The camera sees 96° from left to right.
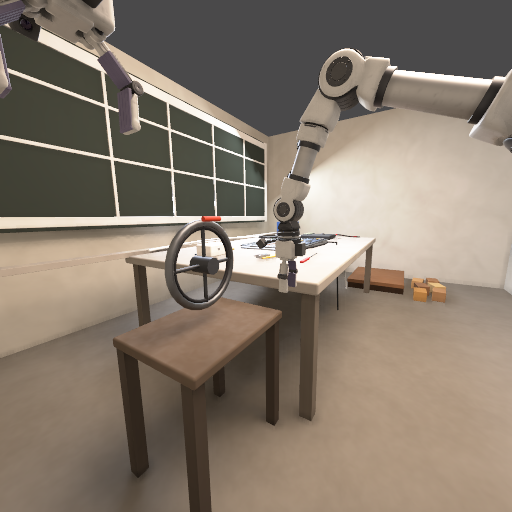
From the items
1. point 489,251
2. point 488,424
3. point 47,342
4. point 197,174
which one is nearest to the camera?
point 488,424

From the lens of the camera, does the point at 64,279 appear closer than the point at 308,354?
No

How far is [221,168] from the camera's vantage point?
3.47 meters

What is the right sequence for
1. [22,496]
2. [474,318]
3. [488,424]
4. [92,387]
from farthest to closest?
1. [474,318]
2. [92,387]
3. [488,424]
4. [22,496]

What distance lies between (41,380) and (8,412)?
257mm

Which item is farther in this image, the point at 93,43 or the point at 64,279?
the point at 64,279

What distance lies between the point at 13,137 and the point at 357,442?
2.82 meters

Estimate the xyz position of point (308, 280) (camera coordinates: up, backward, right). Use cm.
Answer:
(-11.3, -105.8, 24.1)

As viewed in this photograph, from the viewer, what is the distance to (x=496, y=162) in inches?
122.59

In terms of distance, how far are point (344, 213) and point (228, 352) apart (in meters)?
4.03

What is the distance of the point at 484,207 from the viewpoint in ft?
10.63

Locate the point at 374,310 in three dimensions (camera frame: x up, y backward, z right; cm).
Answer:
(-60.7, -256.6, 132.1)

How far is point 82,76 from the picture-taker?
6.356 feet

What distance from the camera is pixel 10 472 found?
3.155 ft

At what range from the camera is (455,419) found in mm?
1186

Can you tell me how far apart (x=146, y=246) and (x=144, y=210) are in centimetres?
44.1

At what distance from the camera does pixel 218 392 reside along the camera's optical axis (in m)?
1.35

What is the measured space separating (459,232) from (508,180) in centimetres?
82.3

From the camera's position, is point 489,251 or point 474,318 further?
point 489,251

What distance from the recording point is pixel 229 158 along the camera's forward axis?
11.833 feet

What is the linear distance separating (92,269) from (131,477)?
1.86m

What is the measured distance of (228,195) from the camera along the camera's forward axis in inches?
143.95

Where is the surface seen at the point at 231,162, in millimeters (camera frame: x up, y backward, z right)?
(1484, -3655, -389)
